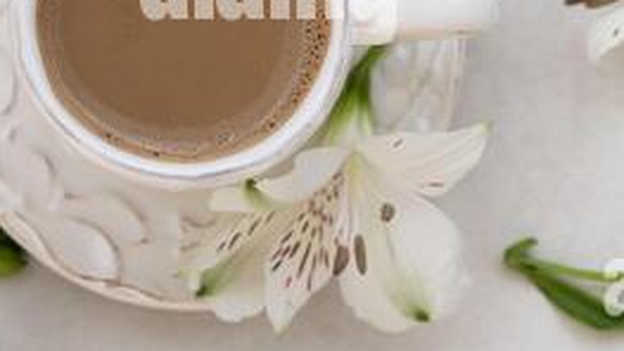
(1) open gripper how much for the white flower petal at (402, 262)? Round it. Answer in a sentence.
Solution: The width across the white flower petal at (402, 262) works out to 3 cm.
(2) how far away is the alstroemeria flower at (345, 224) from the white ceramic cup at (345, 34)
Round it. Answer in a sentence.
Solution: The estimated distance from the alstroemeria flower at (345, 224) to the white ceramic cup at (345, 34) is 7 cm.
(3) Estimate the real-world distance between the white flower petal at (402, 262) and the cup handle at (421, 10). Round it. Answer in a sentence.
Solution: Measured point to point, the white flower petal at (402, 262) and the cup handle at (421, 10) are 9 cm apart.
